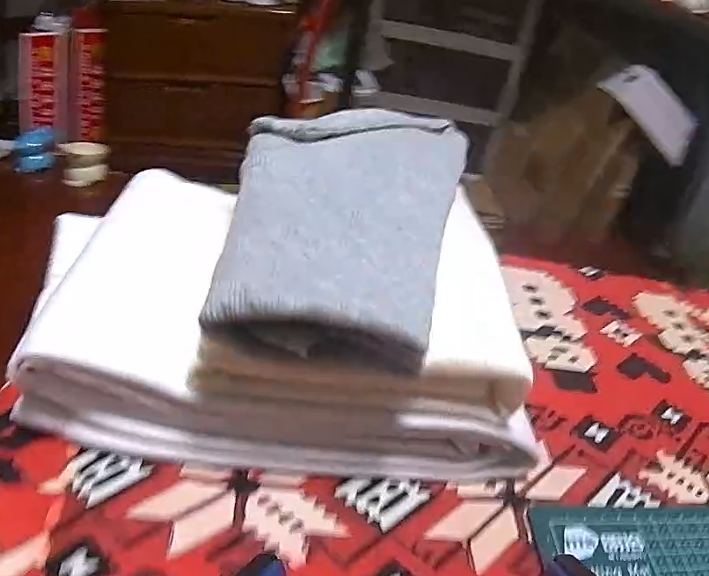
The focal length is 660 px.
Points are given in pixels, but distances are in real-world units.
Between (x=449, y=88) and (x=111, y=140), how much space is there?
0.959 meters

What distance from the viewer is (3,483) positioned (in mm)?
255

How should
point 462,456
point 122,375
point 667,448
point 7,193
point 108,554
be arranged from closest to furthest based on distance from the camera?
point 108,554 < point 122,375 < point 462,456 < point 667,448 < point 7,193

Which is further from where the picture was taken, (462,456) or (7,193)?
(7,193)

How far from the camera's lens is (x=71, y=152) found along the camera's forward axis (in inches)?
65.07

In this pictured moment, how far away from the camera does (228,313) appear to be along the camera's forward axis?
24.1cm

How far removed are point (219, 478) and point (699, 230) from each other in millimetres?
1721

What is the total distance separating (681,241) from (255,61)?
1.226 meters

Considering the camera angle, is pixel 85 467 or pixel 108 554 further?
pixel 85 467

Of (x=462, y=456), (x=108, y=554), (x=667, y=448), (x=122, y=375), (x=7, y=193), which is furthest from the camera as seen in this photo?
(x=7, y=193)

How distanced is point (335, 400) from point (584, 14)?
5.615 ft

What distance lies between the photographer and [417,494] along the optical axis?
292 mm

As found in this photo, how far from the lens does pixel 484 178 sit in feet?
6.277

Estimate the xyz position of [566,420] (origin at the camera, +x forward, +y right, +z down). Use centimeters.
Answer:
(35.8, 12.2, 7.5)

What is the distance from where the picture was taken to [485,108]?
6.185 feet

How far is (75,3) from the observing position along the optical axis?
1718mm

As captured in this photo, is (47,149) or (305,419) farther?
(47,149)

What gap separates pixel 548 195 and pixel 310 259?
1574 millimetres

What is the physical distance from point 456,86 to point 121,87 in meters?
0.935

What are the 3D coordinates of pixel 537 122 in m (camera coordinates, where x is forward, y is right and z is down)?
(1.781, 0.505, -0.485)

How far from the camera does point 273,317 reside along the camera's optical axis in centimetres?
25.2

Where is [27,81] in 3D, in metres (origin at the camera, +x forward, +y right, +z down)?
(1.676, -0.946, -0.637)

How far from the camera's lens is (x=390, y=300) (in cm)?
26.1
